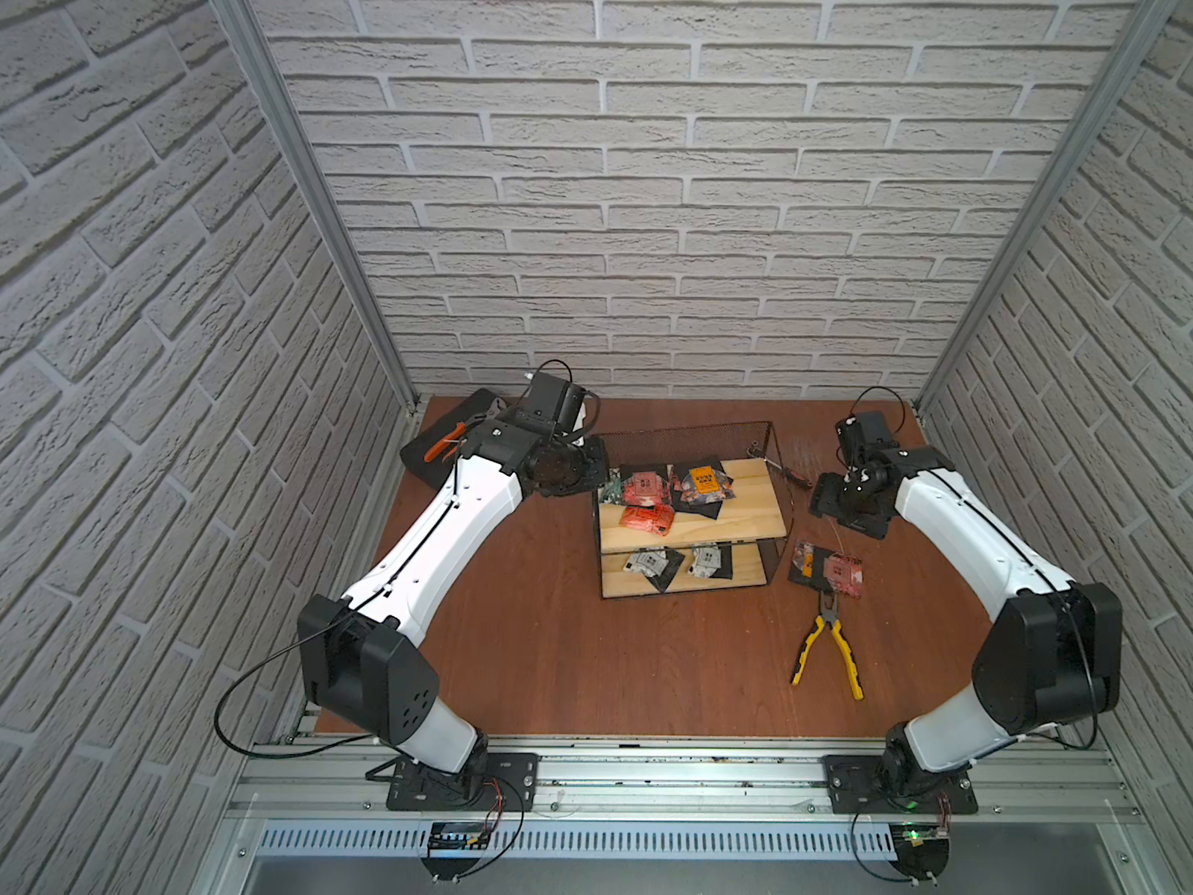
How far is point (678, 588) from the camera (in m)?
0.941
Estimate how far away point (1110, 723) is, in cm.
77.8
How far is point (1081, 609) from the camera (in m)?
0.475
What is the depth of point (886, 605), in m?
0.933
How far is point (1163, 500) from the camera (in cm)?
69.3
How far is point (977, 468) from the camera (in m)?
1.085
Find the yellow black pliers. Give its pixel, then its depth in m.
(828, 600), 0.923 m
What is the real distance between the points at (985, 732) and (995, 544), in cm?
19.1
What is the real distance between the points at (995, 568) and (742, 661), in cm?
46.9
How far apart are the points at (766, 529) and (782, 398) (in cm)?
51.0
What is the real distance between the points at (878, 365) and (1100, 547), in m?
0.545
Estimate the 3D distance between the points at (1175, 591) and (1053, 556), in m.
0.201
